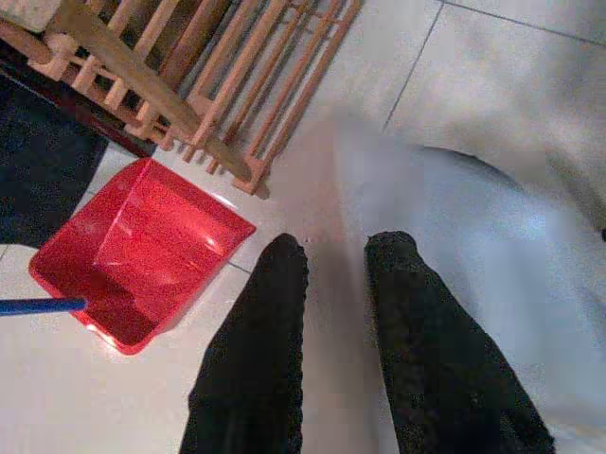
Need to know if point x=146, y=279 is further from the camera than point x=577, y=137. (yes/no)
Yes.
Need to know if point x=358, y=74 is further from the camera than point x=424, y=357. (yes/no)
Yes.
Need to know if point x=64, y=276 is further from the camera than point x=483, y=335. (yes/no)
Yes.
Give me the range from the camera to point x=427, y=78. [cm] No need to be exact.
The camera is 65 cm from point x=427, y=78.
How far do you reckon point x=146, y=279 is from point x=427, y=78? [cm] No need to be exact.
Around 60 cm, point to point.
